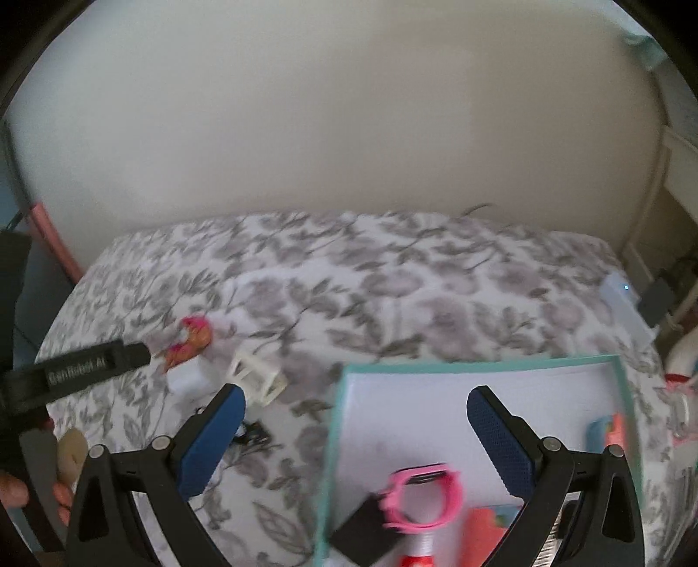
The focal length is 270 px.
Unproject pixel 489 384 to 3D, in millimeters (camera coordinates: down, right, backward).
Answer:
(69, 122, -213)

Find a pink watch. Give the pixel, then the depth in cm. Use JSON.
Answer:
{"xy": [421, 495], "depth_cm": 16.6}

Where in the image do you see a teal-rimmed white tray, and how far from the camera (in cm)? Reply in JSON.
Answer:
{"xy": [480, 367], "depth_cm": 20.5}

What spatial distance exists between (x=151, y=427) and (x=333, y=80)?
0.510 meters

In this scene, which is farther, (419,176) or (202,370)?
(419,176)

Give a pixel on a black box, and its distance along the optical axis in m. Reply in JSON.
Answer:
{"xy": [362, 530], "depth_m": 0.135}

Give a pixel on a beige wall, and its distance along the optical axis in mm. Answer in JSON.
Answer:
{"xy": [349, 131], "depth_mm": 343}

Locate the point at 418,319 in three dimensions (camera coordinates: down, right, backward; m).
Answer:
(0.012, 0.067, -0.272)

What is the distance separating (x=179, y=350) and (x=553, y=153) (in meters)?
0.584

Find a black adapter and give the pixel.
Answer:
[657, 299]

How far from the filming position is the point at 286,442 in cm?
21.0

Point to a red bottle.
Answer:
(419, 556)

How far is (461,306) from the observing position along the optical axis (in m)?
0.273

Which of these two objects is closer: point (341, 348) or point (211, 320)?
point (341, 348)

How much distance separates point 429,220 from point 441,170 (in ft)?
0.283

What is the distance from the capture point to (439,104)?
284mm

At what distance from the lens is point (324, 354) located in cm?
25.0

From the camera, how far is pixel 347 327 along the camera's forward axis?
0.916ft

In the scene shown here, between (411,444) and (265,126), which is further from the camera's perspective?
(265,126)

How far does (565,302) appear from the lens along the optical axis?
0.847ft

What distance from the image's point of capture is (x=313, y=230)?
396mm

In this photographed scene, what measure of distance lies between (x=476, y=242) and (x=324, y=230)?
0.222 metres

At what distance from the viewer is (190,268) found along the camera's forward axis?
0.389 meters
